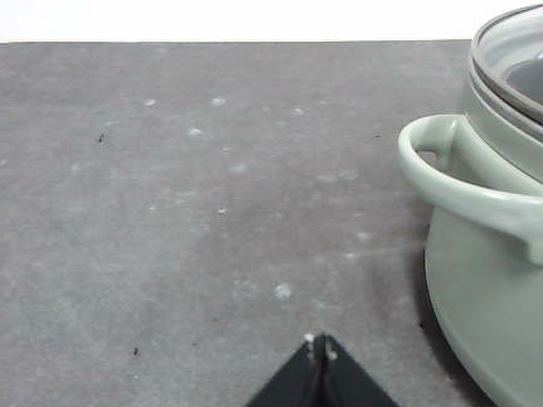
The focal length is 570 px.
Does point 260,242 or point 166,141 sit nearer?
point 260,242

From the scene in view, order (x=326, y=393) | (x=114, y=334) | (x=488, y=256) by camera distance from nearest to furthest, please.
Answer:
(x=326, y=393) < (x=488, y=256) < (x=114, y=334)

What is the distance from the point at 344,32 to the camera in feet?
2.44

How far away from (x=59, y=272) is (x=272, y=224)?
130 millimetres

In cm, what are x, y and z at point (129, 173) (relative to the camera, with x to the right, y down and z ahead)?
(-10.6, -2.2, 44.3)

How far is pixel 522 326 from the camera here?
198 millimetres

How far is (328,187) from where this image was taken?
419 millimetres

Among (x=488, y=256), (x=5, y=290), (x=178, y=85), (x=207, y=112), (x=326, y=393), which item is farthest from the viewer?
(x=178, y=85)

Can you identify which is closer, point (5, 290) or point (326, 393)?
point (326, 393)

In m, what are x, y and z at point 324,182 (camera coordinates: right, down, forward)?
(0.039, -0.016, 0.425)

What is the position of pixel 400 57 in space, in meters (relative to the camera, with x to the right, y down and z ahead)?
(0.152, -0.173, 0.679)

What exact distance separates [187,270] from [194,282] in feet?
0.04

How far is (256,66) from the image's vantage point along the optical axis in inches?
25.84

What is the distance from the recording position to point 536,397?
199 mm

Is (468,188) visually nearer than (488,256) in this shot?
Yes

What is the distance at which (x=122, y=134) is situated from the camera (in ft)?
1.66

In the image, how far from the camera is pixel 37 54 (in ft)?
2.27

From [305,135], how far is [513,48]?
0.24 m

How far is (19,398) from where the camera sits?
26.1cm

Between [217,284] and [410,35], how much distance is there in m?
0.54

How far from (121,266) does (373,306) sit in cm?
14.9

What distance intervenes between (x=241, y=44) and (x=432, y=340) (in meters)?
0.53

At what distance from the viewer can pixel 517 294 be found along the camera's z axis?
0.20m
